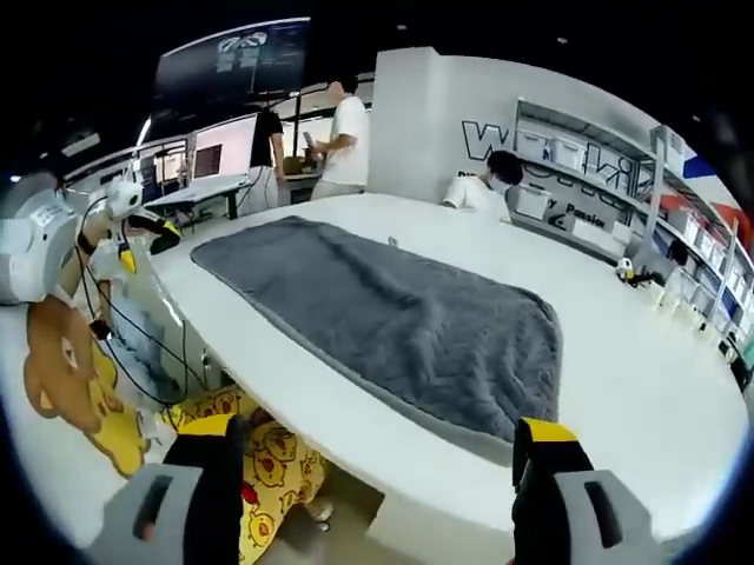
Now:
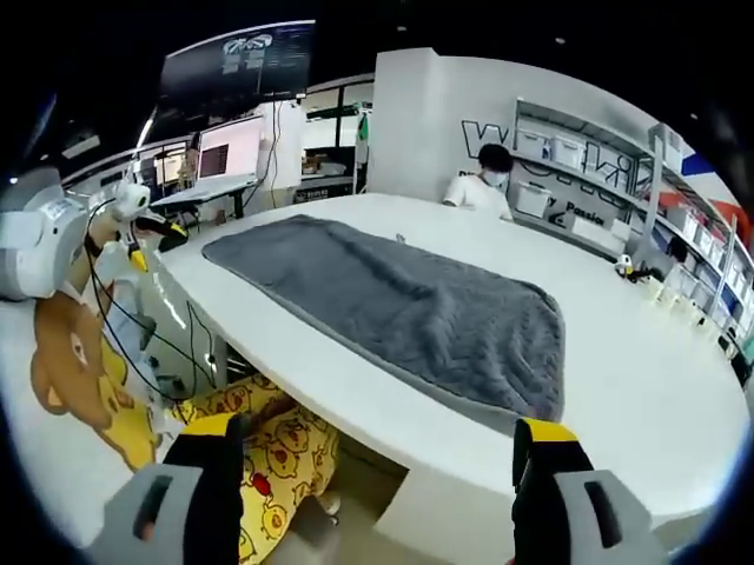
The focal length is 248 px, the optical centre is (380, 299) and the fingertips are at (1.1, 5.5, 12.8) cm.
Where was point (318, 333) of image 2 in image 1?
[297, 346]
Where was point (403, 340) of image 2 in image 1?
[385, 355]
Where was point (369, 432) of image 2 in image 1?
[346, 459]
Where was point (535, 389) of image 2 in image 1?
[527, 410]
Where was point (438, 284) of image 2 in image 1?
[428, 291]
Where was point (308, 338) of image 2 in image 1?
[286, 351]
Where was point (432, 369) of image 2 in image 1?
[415, 388]
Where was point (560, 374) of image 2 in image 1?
[555, 393]
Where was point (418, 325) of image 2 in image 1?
[403, 338]
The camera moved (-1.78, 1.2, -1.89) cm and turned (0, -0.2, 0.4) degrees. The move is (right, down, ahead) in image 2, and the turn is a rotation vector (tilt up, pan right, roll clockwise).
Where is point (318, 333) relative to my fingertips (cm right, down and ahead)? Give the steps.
Same point in image 1: (297, 346)
Lens distortion: too large to triangulate
Depth by eye: about 26.8 cm
Right of the camera: about -6.9 cm
Down from the camera: about 3.8 cm
From the fingertips = (right, down, depth) - fingertips = (-6.9, 3.8, 26.8) - (1.1, 5.5, 12.8) = (-8.0, -1.7, 14.0) cm
Between the fingers? no
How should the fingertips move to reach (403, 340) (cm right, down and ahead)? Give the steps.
Same point in image 1: (385, 355)
Lens distortion: small
Corrected for the turn = (385, 355) rotated by (0, 0.2, -0.4) degrees = (386, 355)
Parallax in x = 386 - 403 = -17 px
Pixels from centre = 386 - 380 = 6 px
Depth = (focal length * move right - pixels from centre * move ahead) / parallax = (248 * (-1.78) - 6 * (-1.89)) / (-17) = (-441.44 - (-11.34)) / (-17) = -430.1 / (-17) = 25.3 cm
Right of the camera = (x - centre x) * depth / focal length = (403 - 380) * 25.3 / 248 = 2.3 cm
Down from the camera = (y - centre y) * depth / focal length = (340 - 299) * 25.3 / 248 = 4.2 cm
From the fingertips = (right, down, depth) - fingertips = (2.3, 4.2, 25.3) - (1.1, 5.5, 12.8) = (1.2, -1.3, 12.5) cm
Between the fingers? no
